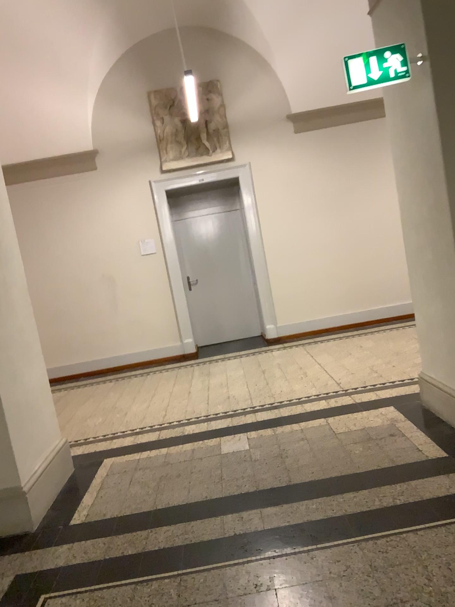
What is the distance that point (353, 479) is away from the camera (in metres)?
2.80

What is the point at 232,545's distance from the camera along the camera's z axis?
2.38 meters

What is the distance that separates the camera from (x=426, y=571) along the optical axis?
1.99 m

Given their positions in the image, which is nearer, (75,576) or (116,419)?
(75,576)

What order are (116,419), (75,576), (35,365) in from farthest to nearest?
(116,419) → (35,365) → (75,576)

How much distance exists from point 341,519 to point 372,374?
2.35 meters

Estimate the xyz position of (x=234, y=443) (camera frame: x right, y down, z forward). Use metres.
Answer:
(0.06, 1.05, 3.62)

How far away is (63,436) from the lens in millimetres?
4340

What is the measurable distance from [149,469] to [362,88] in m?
2.77

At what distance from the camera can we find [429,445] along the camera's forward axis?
303 cm

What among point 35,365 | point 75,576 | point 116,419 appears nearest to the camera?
point 75,576

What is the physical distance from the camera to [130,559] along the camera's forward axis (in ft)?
7.91

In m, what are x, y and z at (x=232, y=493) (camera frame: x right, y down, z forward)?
(0.03, 1.12, 2.88)

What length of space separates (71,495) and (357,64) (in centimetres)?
313

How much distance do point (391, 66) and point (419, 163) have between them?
2.00 ft

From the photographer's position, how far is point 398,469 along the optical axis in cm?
282

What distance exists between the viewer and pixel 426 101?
2.89 metres

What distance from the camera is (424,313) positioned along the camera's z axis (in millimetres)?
3457

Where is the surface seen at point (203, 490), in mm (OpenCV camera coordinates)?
(-133, 1138, 2965)

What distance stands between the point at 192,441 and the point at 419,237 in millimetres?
2181

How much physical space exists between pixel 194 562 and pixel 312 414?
1826 mm
